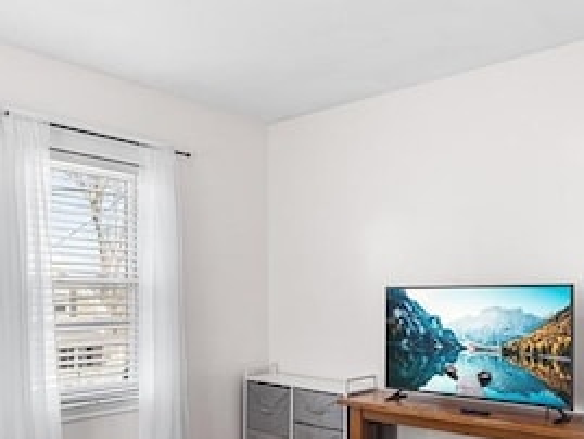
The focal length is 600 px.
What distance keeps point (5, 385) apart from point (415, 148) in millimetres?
2732

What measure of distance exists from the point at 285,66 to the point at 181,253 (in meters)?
1.31

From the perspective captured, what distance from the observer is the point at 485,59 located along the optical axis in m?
3.51

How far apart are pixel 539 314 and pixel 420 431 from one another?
1106 mm

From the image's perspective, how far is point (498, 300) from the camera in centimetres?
314

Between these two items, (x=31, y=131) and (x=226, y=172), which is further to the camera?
(x=226, y=172)

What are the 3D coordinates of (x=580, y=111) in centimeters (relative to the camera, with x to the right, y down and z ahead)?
(149, -53, 323)

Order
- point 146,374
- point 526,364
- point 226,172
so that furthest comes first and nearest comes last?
point 226,172 → point 146,374 → point 526,364

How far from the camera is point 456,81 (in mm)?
3715

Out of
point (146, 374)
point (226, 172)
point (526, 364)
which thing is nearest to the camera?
point (526, 364)

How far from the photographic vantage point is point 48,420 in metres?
3.05

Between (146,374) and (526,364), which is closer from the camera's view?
(526,364)

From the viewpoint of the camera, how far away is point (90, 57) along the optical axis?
11.3ft

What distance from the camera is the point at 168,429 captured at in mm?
3558

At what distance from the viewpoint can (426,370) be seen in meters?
3.33

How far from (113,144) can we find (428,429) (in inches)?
98.2

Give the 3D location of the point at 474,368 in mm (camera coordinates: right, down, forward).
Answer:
(974, 808, 3142)

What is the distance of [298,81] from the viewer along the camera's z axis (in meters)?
3.82

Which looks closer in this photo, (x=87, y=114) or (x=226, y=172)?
(x=87, y=114)

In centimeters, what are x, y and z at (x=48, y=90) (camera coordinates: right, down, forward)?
(-136, -70, 342)

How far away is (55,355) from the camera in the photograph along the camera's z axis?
318 cm

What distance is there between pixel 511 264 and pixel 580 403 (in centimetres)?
82

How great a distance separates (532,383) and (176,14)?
249 centimetres
